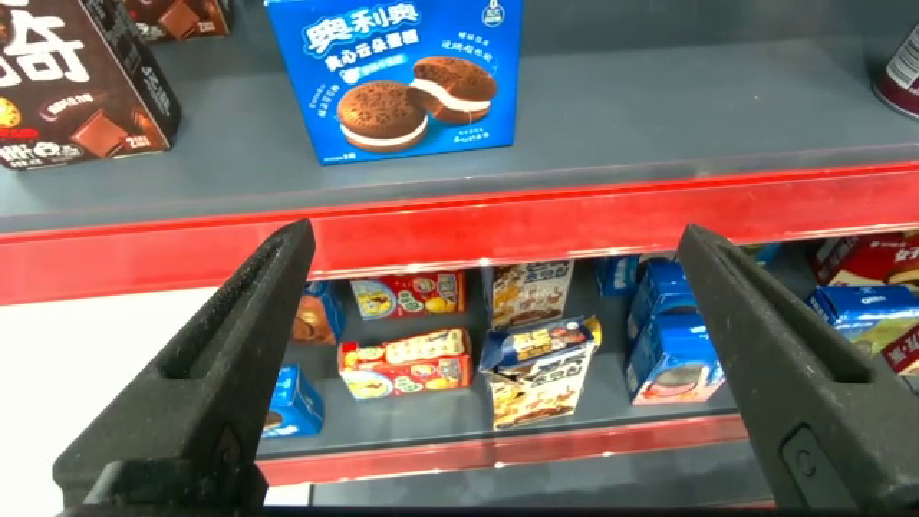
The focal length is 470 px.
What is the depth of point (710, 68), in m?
0.309
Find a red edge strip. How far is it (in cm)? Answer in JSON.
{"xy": [86, 252], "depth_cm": 24.3}
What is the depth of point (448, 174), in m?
0.254
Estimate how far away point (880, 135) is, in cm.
26.2
